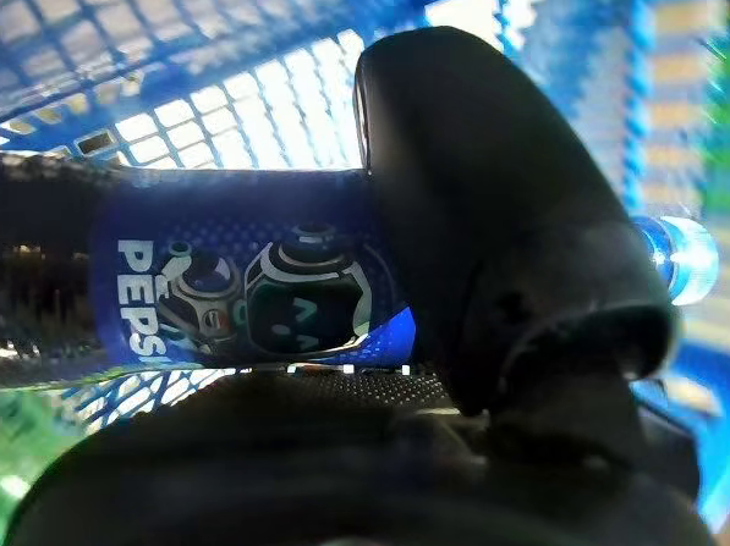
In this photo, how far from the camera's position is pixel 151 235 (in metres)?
0.087

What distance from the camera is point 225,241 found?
0.088m

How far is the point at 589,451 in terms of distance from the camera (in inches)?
1.95

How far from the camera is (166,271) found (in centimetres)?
8.7

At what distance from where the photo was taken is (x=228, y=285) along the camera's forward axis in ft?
0.291
